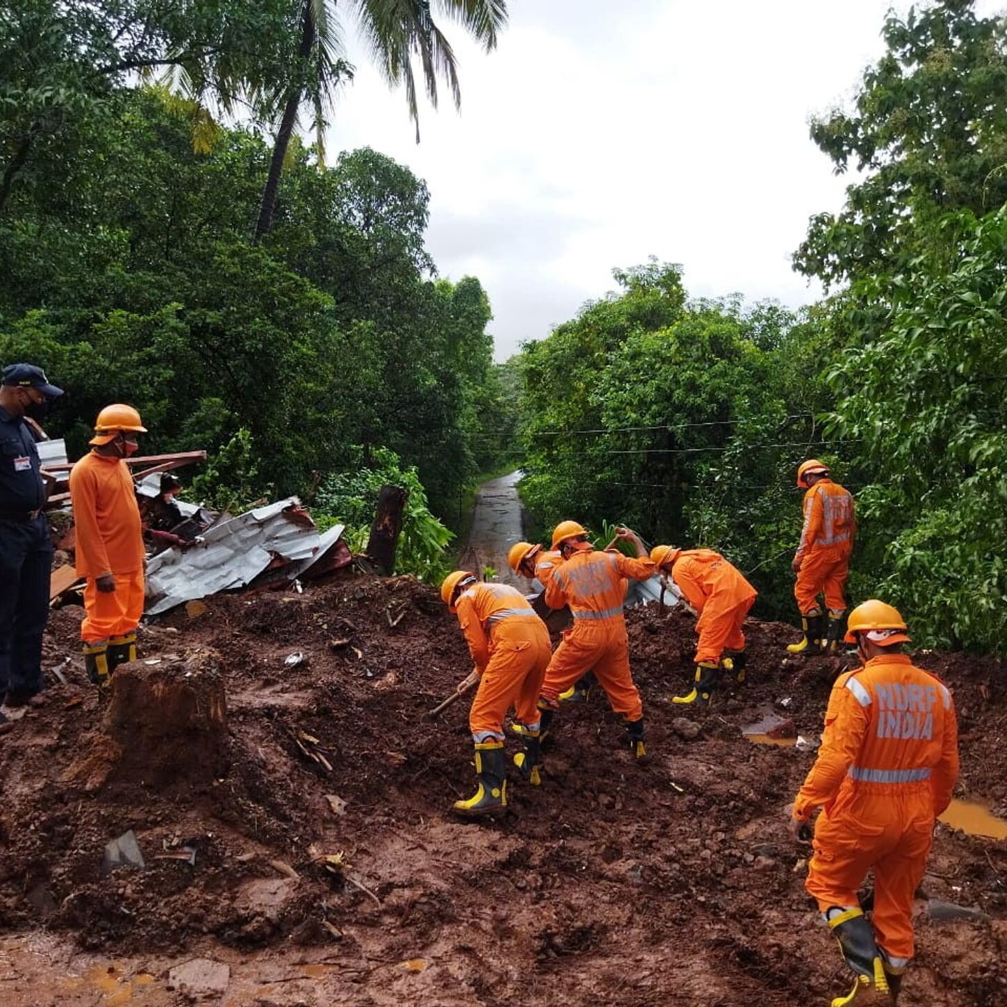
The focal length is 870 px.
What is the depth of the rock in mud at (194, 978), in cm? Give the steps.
Edge pixels: (167, 977), (230, 977)
True size ≈ 24.1 cm
Size in pixels = 230 - 167 = 63 px
Depth = focal length × true size / size in pixels = 870 × 24.1 / 63 = 332.8 cm
